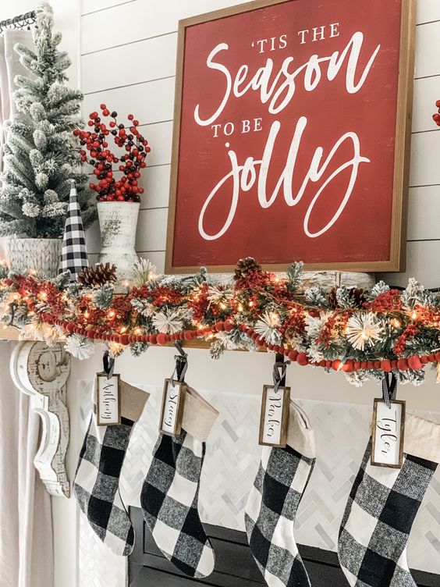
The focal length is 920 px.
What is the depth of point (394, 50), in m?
2.124
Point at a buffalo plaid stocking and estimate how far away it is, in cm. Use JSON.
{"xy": [181, 491], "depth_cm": 213.4}
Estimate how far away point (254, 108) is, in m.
2.317
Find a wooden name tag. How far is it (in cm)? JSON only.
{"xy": [388, 434], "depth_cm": 187.0}
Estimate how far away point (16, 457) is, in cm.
277.0
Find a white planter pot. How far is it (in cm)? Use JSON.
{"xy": [118, 236], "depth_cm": 237.3}
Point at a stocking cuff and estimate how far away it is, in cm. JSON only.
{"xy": [300, 432], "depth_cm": 199.4}
